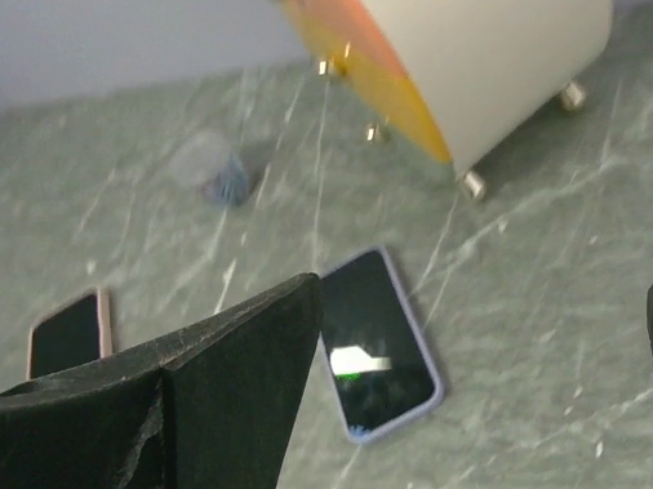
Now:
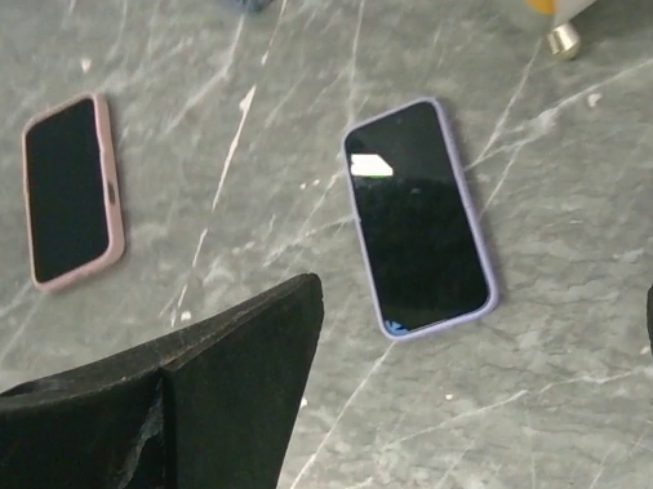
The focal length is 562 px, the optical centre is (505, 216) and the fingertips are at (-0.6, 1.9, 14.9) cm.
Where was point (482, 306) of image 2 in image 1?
[430, 398]
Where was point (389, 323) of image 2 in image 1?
[354, 427]
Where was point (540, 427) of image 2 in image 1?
out of view
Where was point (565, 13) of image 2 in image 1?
[465, 161]
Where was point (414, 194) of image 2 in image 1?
[368, 321]
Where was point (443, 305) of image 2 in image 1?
[398, 404]
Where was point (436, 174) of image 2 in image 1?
[385, 303]
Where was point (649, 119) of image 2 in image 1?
[546, 233]
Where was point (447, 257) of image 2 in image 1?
[398, 366]
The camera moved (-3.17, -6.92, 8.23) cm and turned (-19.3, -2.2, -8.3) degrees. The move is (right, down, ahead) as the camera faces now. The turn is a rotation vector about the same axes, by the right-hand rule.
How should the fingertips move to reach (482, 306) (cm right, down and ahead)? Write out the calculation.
Match in image 1: (430, 398)
Lens distortion: small
Corrected for the turn = (430, 398) rotated by (19.3, 2.2, 8.3) degrees = (444, 193)
Shift in y = 193 - 306 = -113 px
Pixels from centre = 193 - 216 = -23 px
Depth = (focal length · move down - pixels from centre · move ahead) / shift = (562 · (-6.92) - (-23) · 8.23) / (-113) = (-3889.04 - (-189.29)) / (-113) = -3699.75 / (-113) = 32.7 cm
Right of the camera = (x - centre x) · depth / focal length = (482 - 505) · 32.7 / 562 = -1.3 cm
Down from the camera = (y - centre y) · depth / focal length = (306 - 216) · 32.7 / 562 = 5.2 cm
From the fingertips = (right, down, depth) - fingertips = (-1.3, 5.2, 32.7) - (-0.6, 1.9, 14.9) = (-0.7, 3.3, 17.8) cm
Between the fingers? no
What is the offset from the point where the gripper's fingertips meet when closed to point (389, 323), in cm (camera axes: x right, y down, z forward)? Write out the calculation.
Match in image 1: (354, 427)
Lens distortion: small
Corrected for the turn = (354, 427) rotated by (19.3, 2.2, 8.3) degrees = (371, 208)
Shift in y = 208 - 323 = -115 px
Pixels from centre = 208 - 216 = -8 px
Depth = (focal length · move down - pixels from centre · move ahead) / shift = (562 · (-6.92) - (-8) · 8.23) / (-115) = (-3889.04 - (-65.84)) / (-115) = -3823.2 / (-115) = 33.2 cm
Right of the camera = (x - centre x) · depth / focal length = (389 - 505) · 33.2 / 562 = -6.9 cm
Down from the camera = (y - centre y) · depth / focal length = (323 - 216) · 33.2 / 562 = 6.3 cm
From the fingertips = (right, down, depth) - fingertips = (-6.9, 6.3, 33.2) - (-0.6, 1.9, 14.9) = (-6.3, 4.4, 18.3) cm
Between the fingers? no
